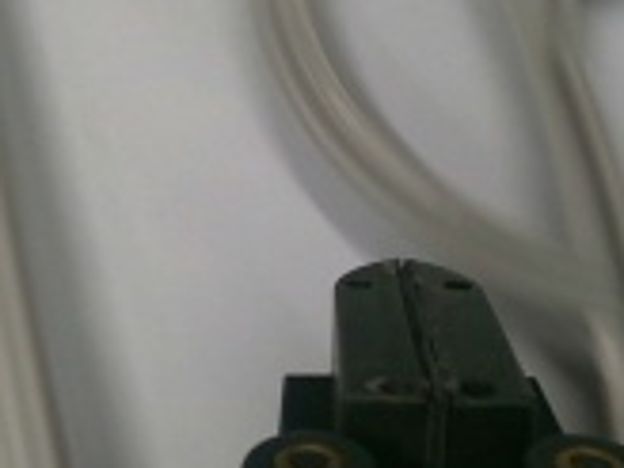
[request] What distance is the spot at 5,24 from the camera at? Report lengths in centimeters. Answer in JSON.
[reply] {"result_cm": 15.5}
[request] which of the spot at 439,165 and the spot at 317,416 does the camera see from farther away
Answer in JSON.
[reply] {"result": "spot at 439,165"}
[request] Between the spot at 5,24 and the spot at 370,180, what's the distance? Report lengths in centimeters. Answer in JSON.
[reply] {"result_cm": 7.5}
